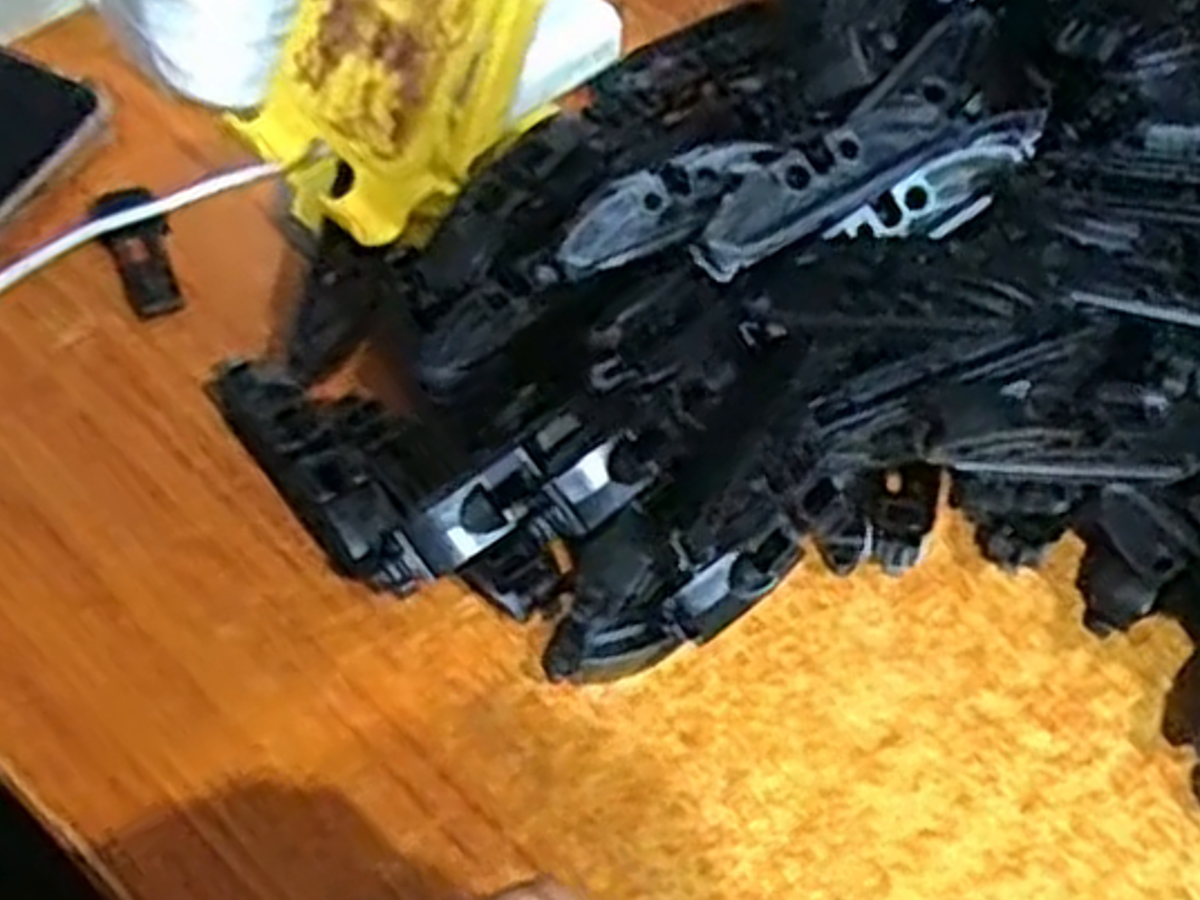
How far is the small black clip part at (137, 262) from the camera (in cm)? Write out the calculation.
Edges: (121, 190), (165, 319)
Actual size ≈ 3.9 cm
Size in pixels = √((165 - 121)² + (319 - 190)²) = 136 px
Focal length ≈ 1490 px
Depth = focal length · actual size / size in pixels = 1490 · 3.9 / 136 = 42.7 cm
